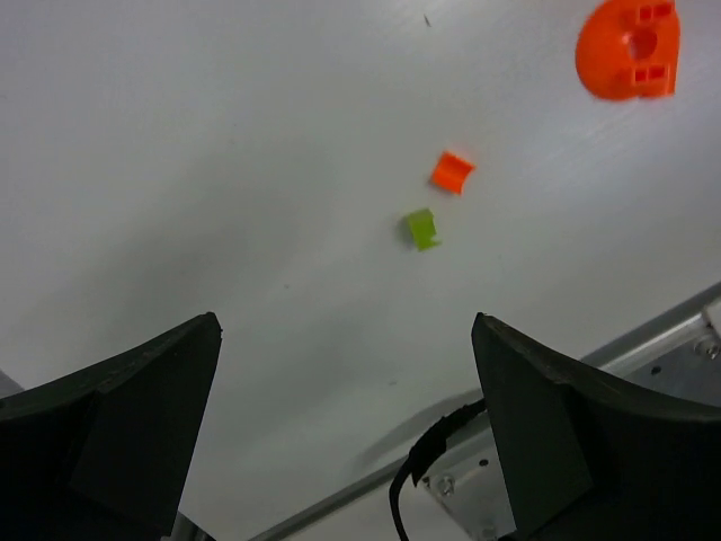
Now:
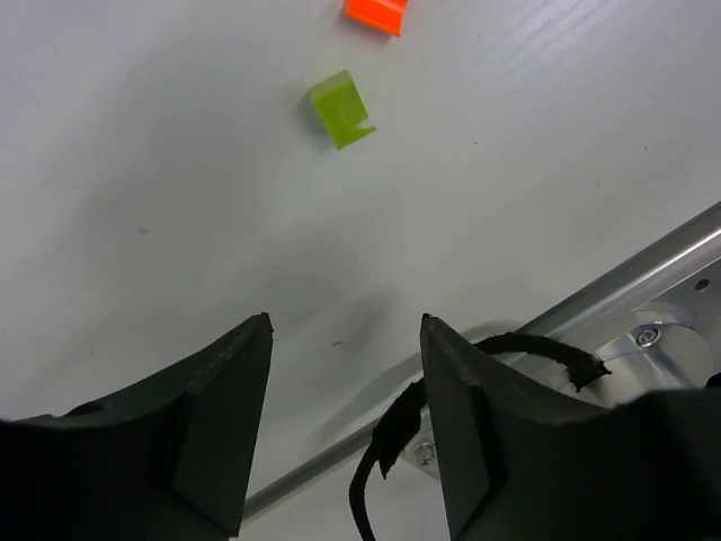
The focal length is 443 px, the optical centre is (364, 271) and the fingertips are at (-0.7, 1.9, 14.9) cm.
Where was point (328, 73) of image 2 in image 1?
[417, 208]
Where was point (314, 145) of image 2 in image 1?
[402, 248]
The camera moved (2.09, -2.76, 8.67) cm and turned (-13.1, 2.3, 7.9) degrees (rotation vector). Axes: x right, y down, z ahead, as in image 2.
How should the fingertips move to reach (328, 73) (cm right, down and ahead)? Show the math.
Match in image 1: (417, 208)
Lens distortion: small
With the camera's turn undone = (417, 208) rotated by (13.1, -2.3, -7.9) degrees = (385, 94)
Disparity in x = 385 - 328 = 57 px
Pixels from centre = 385 - 364 = 21 px
Depth = (focal length * move right - pixels from centre * move ahead) / disparity = (443 * 2.09 - 21 * 8.67) / 57 = (925.87 - 182.07) / 57 = 743.8 / 57 = 13.0 cm
Right of the camera = (x - centre x) * depth / focal length = (328 - 364) * 13.0 / 443 = -1.1 cm
Down from the camera = (y - centre y) * depth / focal length = (73 - 271) * 13.0 / 443 = -5.8 cm
Offset = (right, down, depth) - fingertips = (-1.1, -5.8, 13.0) - (-0.7, 1.9, 14.9) = (-0.4, -7.7, -1.9) cm
Between the fingers? no
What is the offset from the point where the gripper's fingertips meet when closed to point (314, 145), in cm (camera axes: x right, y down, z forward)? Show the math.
Match in image 1: (402, 248)
Lens distortion: small
With the camera's turn undone = (402, 248) rotated by (13.1, -2.3, -7.9) degrees = (374, 140)
Disparity in x = 374 - 314 = 60 px
Pixels from centre = 374 - 364 = 10 px
Depth = (focal length * move right - pixels from centre * move ahead) / disparity = (443 * 2.09 - 10 * 8.67) / 60 = (925.87 - 86.7) / 60 = 839.17 / 60 = 14.0 cm
Right of the camera = (x - centre x) * depth / focal length = (314 - 364) * 14.0 / 443 = -1.6 cm
Down from the camera = (y - centre y) * depth / focal length = (145 - 271) * 14.0 / 443 = -4.0 cm
Offset = (right, down, depth) - fingertips = (-1.6, -4.0, 14.0) - (-0.7, 1.9, 14.9) = (-0.9, -5.9, -0.9) cm
Between the fingers? no
